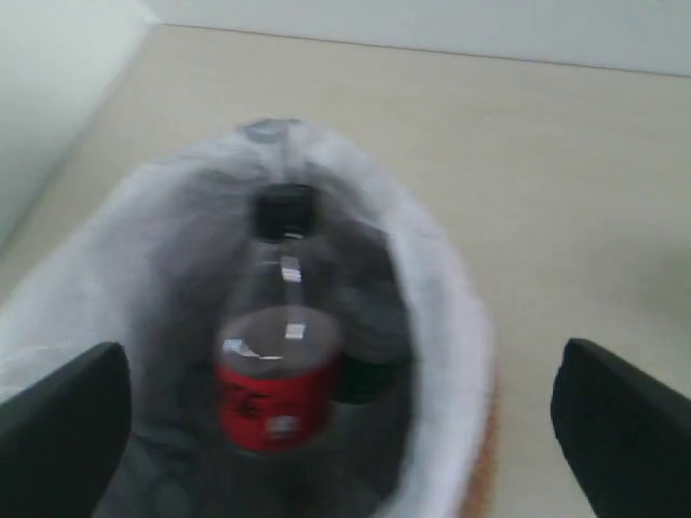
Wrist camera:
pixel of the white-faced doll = Not in the image
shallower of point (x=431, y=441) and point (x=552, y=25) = Point (x=431, y=441)
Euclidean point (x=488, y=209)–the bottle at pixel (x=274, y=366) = 266 mm
